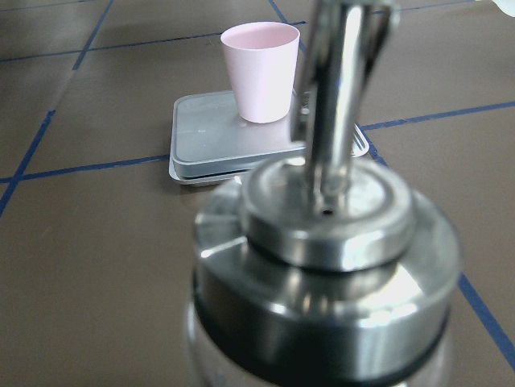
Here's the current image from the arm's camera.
From the image, the width of the cup near (258, 72) is estimated at 2.6 inches.
Based on the photo, the length of the cup near (258, 72) is estimated at 4.1 inches.
